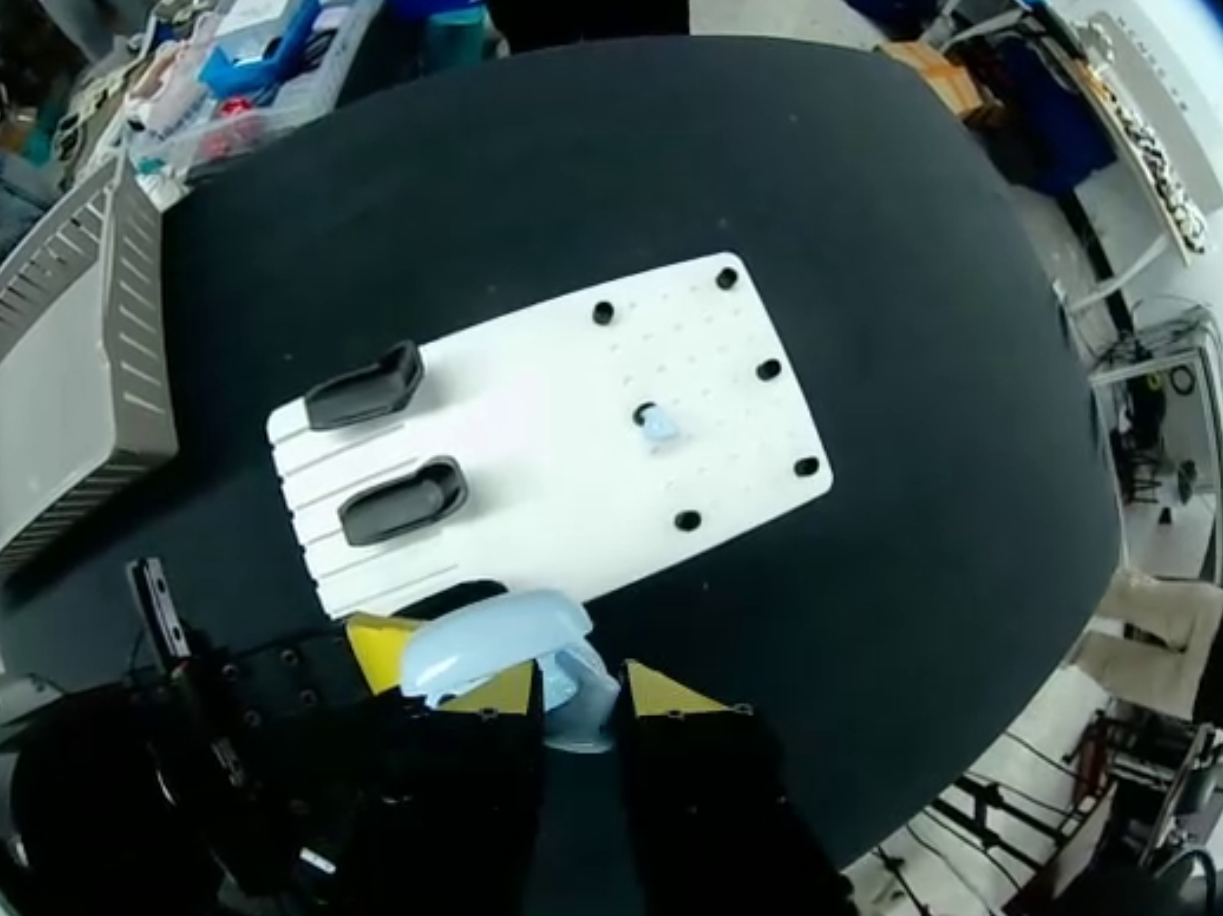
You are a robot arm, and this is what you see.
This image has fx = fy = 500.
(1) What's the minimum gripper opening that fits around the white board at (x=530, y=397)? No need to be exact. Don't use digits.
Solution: Six inches
